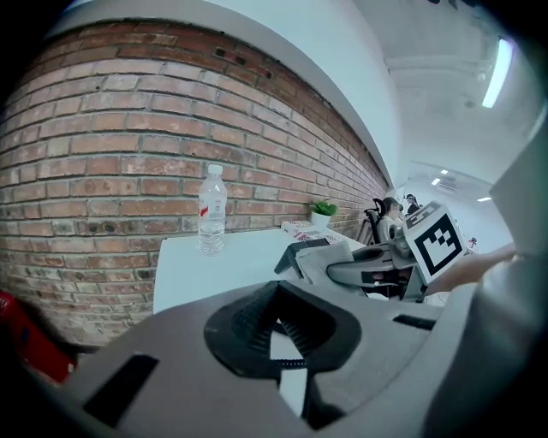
Q1. What distance is the spot at (312, 279) from the camera at? Tell me briefly.
A1. 0.210 metres, roughly.

Q2. What's the camera's distance to the spot at (187, 239)? Tell me briefly.
A2. The depth is 0.359 metres.

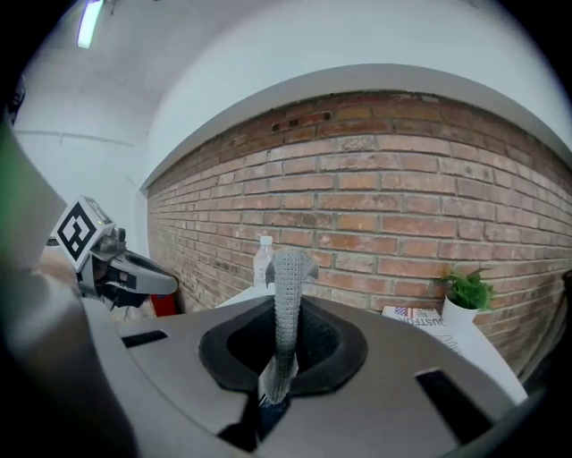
Q3. What distance is the spot at (378, 197) from the camera at? Tell me briefly.
A3. 0.324 metres, roughly.

Q4. What's the camera's distance to the spot at (321, 216)? Tell me briefly.
A4. The depth is 0.399 metres.

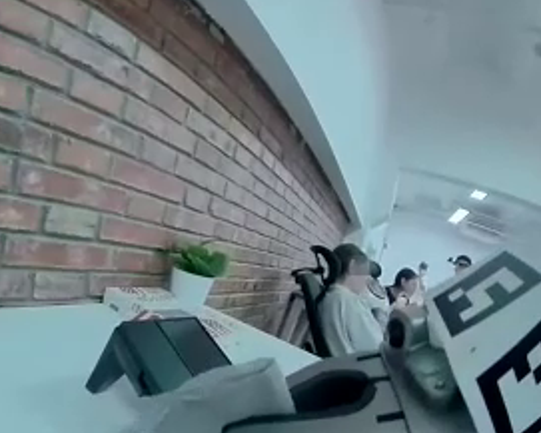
Q5. What distance is the spot at (366, 128) from the camera at? Tell me briefly.
A5. 1.612 metres, roughly.

Q6. What's the camera's distance to the spot at (208, 352)? Tell me briefly.
A6. The depth is 0.292 metres.

